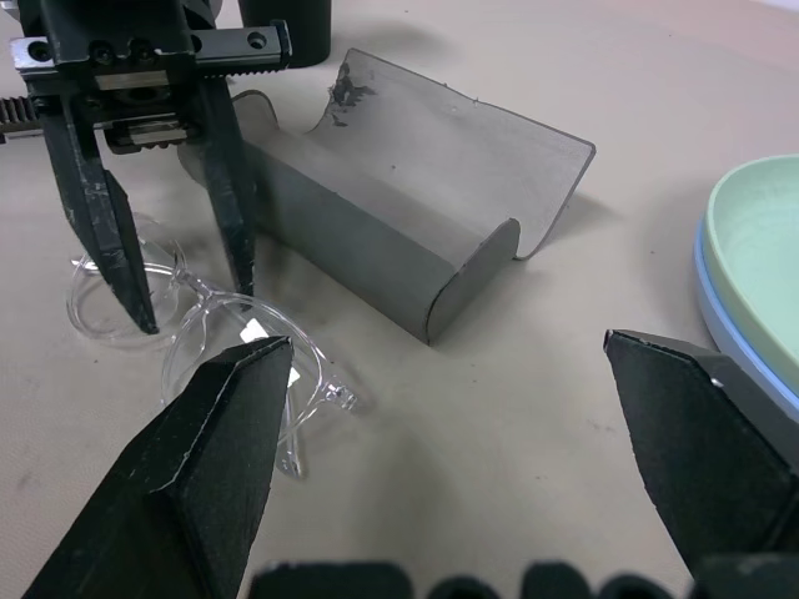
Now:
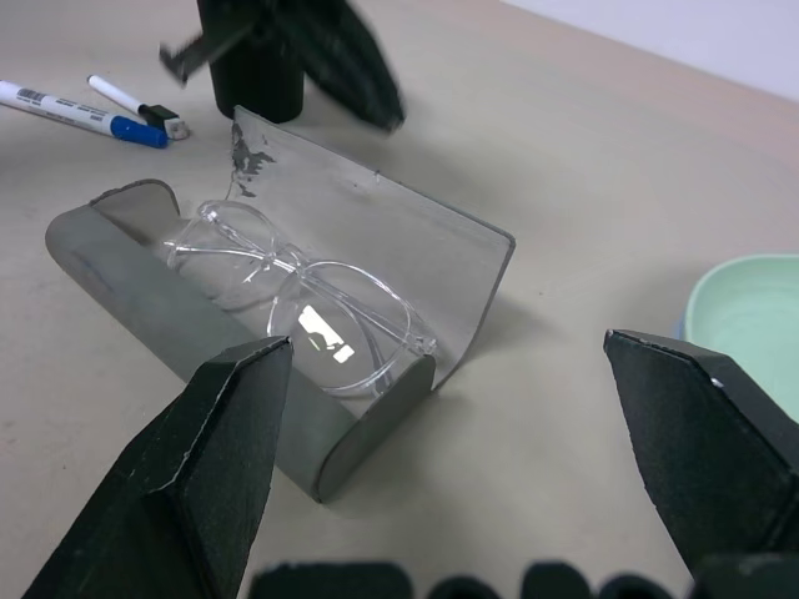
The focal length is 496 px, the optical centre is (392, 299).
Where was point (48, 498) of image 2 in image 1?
[137, 408]
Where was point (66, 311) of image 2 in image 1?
hidden
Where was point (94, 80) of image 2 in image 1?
hidden
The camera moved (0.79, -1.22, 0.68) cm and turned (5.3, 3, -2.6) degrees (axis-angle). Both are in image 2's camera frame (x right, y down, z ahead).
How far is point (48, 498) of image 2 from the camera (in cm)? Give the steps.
Same point in image 1: (137, 408)
Lens distortion: small
With the camera's turn undone = (137, 408) rotated by (-5.3, -3, 2.6) degrees = (90, 448)
Disparity in y = 448 - 498 = -50 px
Pixels from centre = 448 - 299 = 149 px
Depth = (focal length × move down - pixels from centre × move ahead) / disparity = (496 × (-1.22) - 149 × 0.68) / (-50) = (-605.12 - 101.32) / (-50) = -706.44 / (-50) = 14.1 cm
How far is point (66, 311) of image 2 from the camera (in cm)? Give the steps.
Same point in image 1: hidden, so can't triangulate
Estimated depth ≈ 18.4 cm
